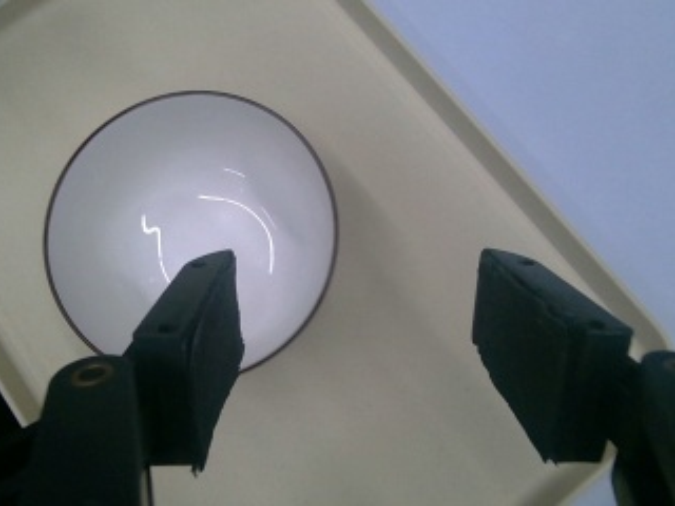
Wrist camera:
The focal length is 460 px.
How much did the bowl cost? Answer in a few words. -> Can't tell from the photo.
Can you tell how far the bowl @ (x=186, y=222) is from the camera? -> 0.227 meters.
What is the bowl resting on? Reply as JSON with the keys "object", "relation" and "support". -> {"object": "bowl", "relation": "on", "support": "tray"}
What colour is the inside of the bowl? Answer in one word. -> White
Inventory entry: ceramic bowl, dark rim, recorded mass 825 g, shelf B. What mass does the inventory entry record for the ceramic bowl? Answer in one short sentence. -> The recorded mass is 825 g.
